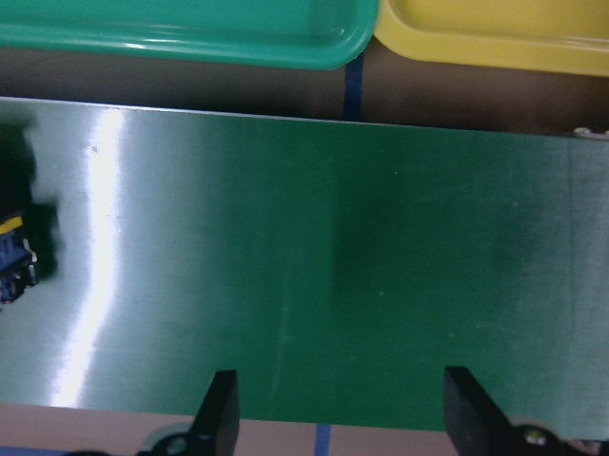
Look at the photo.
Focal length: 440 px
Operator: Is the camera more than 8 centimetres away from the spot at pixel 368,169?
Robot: Yes
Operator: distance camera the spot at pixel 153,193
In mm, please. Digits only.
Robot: 207
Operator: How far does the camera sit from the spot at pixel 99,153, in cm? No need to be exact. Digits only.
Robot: 20
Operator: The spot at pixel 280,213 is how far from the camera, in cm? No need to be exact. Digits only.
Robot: 21
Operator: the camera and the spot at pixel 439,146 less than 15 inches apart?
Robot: Yes
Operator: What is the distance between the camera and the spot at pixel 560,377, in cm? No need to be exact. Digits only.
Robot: 22
